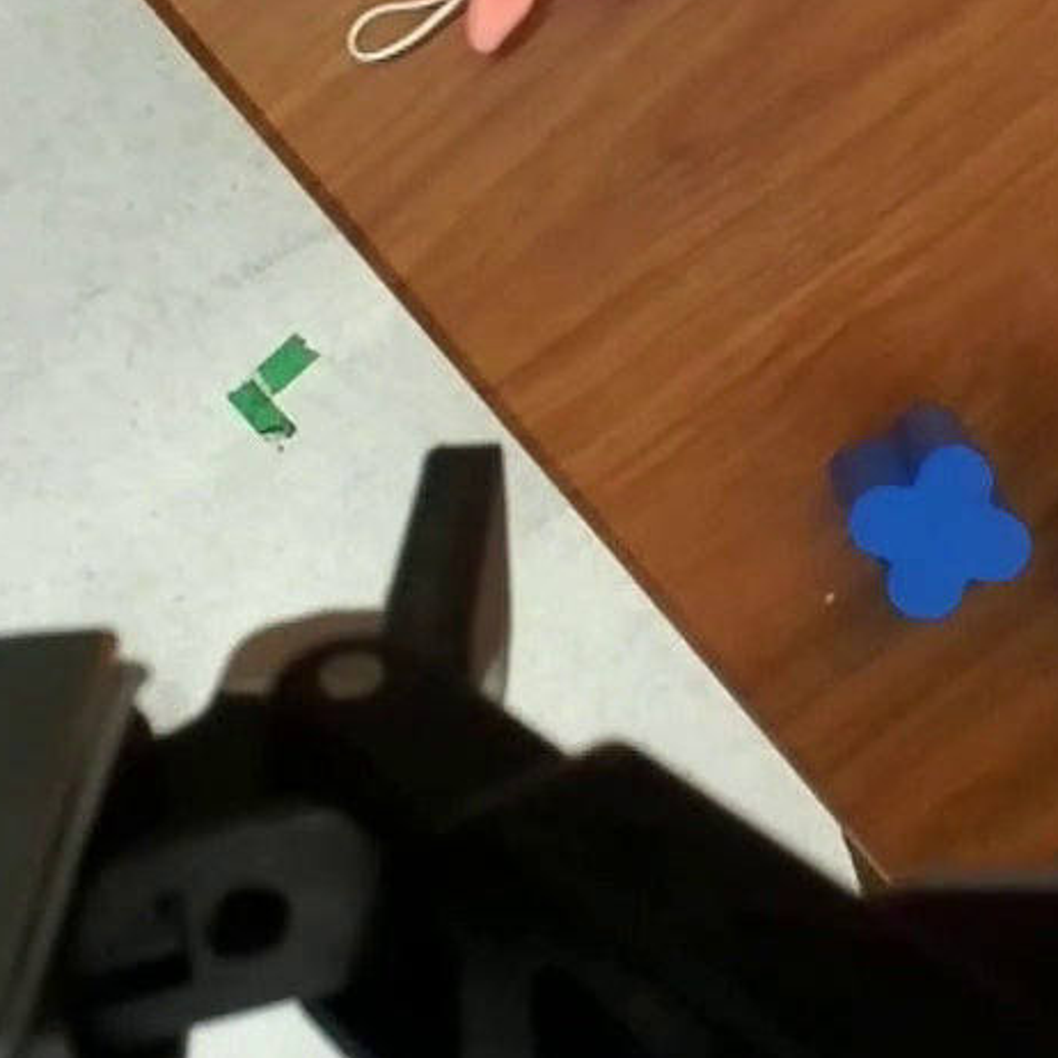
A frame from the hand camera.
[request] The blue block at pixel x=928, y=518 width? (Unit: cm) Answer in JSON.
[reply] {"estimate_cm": 3.5}
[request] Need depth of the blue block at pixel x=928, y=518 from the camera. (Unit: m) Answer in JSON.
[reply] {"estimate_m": 0.391}
